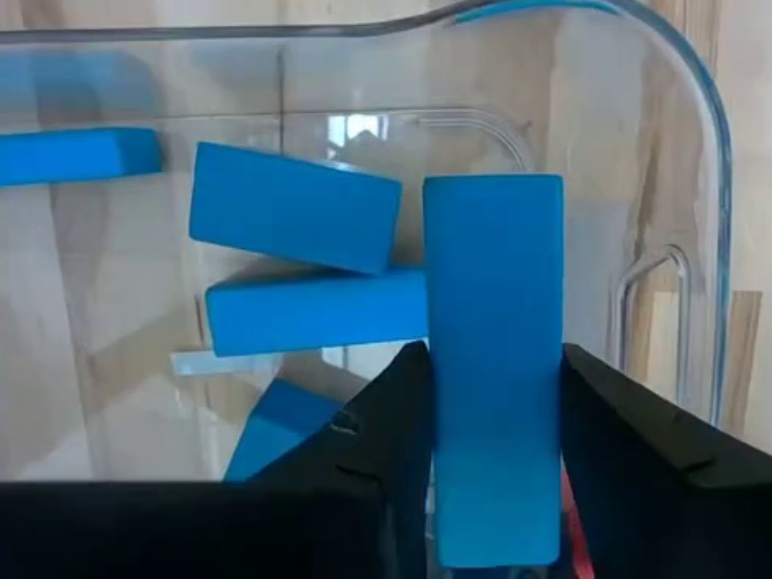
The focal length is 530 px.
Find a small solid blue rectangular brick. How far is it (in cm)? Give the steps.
Location: (97, 153)
Edge pixels: (43, 131), (46, 180)
Size in pixels = sqrt((46 - 43)^2 + (180 - 131)^2) = 49 px
Real size ≈ 1.5 cm
Distance from the camera = focal length * real size / size in pixels = 530 * 1.5 / 49 = 16.2 cm
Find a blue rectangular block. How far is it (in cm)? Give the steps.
Location: (326, 310)
Edge pixels: (314, 277), (320, 347)
Size in pixels = sqrt((320 - 314)^2 + (347 - 277)^2) = 70 px
Real size ≈ 2.5 cm
Distance from the camera = focal length * real size / size in pixels = 530 * 2.5 / 70 = 18.9 cm
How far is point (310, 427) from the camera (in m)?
0.179
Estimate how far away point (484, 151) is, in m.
0.191
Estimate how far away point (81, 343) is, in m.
0.199
